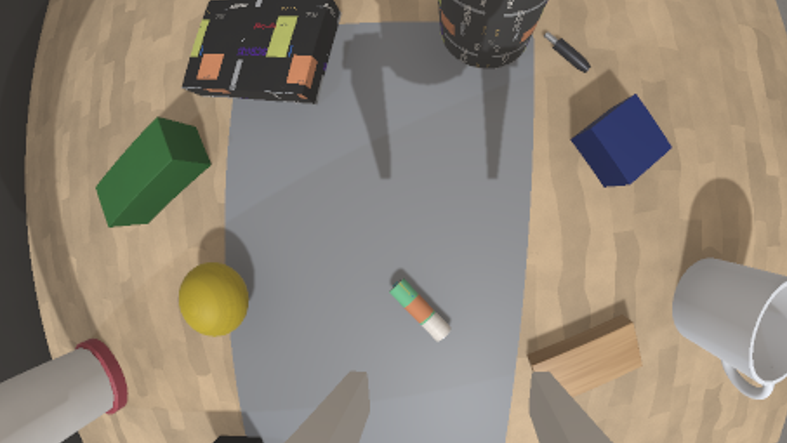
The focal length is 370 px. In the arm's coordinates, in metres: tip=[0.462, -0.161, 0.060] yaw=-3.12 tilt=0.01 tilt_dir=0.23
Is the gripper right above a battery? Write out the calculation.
Battery: at (421, 310)
Spot straight below the gripper: (451, 299)
Offset right in the image ≈ -0.021 m
Offset up in the image ≈ -0.005 m
Image right, in the arm's axes = (cos(yaw), sin(yaw)) = (cos(-3.12), sin(-3.12)) = (-1.000, -0.022)
Image up, in the arm's axes = (-sin(yaw), cos(yaw)) = (0.022, -1.000)
Move = offset right * image right + offset up * image up = -0.021 * (-1.000, -0.022) + (-0.005) * (0.022, -1.000) = (0.021, 0.005) m
Target = tip + move = (0.462, -0.161) + (0.021, 0.005) = (0.483, -0.156) m
Length of the move = sqrt(0.021^2 + 0.005^2) = 0.022 m
Lined up (within 0.02 m)? 0.022 >= 0.02, so no
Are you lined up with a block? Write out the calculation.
Block: at (591, 357)
Spot straight below the gripper: (451, 299)
Offset right in the image ≈ 0.102 m
Offset up in the image ≈ -0.040 m
Image right, in the arm's axes = (cos(yaw), sin(yaw)) = (cos(-3.12), sin(-3.12)) = (-1.000, -0.022)
Image up, in the arm's axes = (-sin(yaw), cos(yaw)) = (0.022, -1.000)
Move = offset right * image right + offset up * image up = 0.102 * (-1.000, -0.022) + (-0.040) * (0.022, -1.000) = (-0.103, 0.038) m
Target = tip + move = (0.462, -0.161) + (-0.103, 0.038) = (0.359, -0.123) m
Length of the move = sqrt((-0.103)^2 + 0.038^2) = 0.110 m
Lined up (within 0.02 m)? 0.110 >= 0.02, so no
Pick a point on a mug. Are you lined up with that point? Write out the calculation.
Mug: at (734, 315)
Spot straight below the gripper: (451, 299)
Offset right in the image ≈ 0.183 m
Offset up in the image ≈ 0.002 m
Image right, in the arm's axes = (cos(yaw), sin(yaw)) = (cos(-3.12), sin(-3.12)) = (-1.000, -0.022)
Image up, in the arm's axes = (-sin(yaw), cos(yaw)) = (0.022, -1.000)
Move = offset right * image right + offset up * image up = 0.183 * (-1.000, -0.022) + 0.002 * (0.022, -1.000) = (-0.183, -0.006) m
Target = tip + move = (0.462, -0.161) + (-0.183, -0.006) = (0.279, -0.167) m
Length of the move = sqrt((-0.183)^2 + (-0.006)^2) = 0.183 m
Lined up (within 0.02 m)? 0.183 >= 0.02, so no
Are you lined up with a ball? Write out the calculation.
Ball: at (212, 299)
Spot straight below the gripper: (451, 299)
Offset right in the image ≈ -0.163 m
Offset up in the image ≈ 0.006 m
Image right, in the arm's axes = (cos(yaw), sin(yaw)) = (cos(-3.12), sin(-3.12)) = (-1.000, -0.022)
Image up, in the arm's axes = (-sin(yaw), cos(yaw)) = (0.022, -1.000)
Move = offset right * image right + offset up * image up = -0.163 * (-1.000, -0.022) + 0.006 * (0.022, -1.000) = (0.163, -0.002) m
Target = tip + move = (0.462, -0.161) + (0.163, -0.002) = (0.625, -0.163) m
Length of the move = sqrt(0.163^2 + (-0.002)^2) = 0.163 m
Lined up (within 0.02 m)? 0.163 >= 0.02, so no
